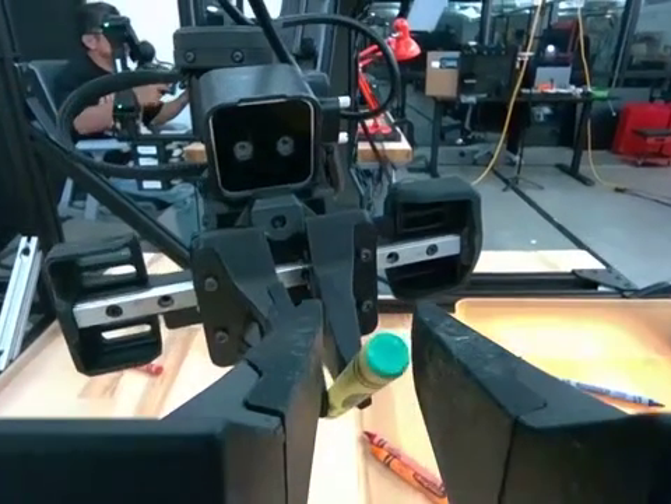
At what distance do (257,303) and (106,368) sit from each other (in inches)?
3.41

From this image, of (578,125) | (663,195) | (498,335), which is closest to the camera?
(498,335)

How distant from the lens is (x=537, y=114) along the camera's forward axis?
455.1 centimetres

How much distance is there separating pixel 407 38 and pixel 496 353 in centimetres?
187.8

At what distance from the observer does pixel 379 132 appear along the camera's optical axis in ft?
5.309

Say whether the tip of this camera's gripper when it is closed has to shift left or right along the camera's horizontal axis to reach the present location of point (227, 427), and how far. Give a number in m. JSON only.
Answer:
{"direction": "left", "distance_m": 0.019}

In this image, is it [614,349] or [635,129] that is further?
[635,129]

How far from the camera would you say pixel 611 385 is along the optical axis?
17.37 inches

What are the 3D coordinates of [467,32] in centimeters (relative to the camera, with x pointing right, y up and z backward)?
(130.4, 216.3, -447.0)

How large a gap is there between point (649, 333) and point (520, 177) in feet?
13.225

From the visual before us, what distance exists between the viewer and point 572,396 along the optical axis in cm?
6.5

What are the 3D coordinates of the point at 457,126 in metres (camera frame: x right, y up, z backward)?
(1.149, 1.179, -4.284)

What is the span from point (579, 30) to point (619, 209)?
211.8 cm

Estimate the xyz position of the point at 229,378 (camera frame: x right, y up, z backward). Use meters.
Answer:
(-0.016, -0.019, -0.067)

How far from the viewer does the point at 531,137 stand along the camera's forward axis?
15.358ft

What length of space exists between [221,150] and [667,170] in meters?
5.153

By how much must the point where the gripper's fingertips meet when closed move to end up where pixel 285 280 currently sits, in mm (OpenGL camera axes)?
(-31, 6, -83)

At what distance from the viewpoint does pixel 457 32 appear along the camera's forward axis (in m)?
4.483

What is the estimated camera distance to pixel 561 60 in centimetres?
403.8

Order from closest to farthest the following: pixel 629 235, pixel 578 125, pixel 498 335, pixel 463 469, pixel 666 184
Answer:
pixel 463 469
pixel 498 335
pixel 629 235
pixel 666 184
pixel 578 125

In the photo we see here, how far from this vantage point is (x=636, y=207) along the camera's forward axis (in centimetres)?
341.5

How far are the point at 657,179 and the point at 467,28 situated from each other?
7.340 ft

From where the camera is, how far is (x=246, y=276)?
6.60 inches

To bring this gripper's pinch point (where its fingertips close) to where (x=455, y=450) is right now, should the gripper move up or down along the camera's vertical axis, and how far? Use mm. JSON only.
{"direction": "down", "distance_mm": 17}

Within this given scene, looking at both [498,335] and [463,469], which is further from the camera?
[498,335]

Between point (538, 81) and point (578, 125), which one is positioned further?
point (578, 125)

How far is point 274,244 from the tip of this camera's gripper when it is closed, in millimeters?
95
